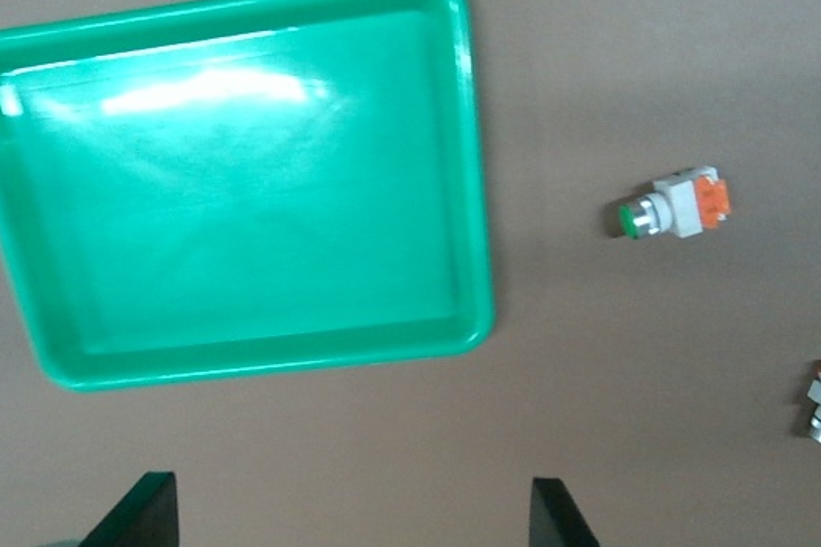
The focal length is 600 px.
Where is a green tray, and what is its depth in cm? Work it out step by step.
Pixel: (230, 185)
Endpoints: (199, 2), (256, 372)
Span in the image = √((256 − 199)² + (372 − 2)²) = 374 px
True span ≈ 24.6 cm
Depth = focal length × true span / span in the image = 600 × 24.6 / 374 = 39.5 cm
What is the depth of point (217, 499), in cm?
49.8
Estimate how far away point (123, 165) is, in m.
0.417
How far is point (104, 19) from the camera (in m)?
0.365
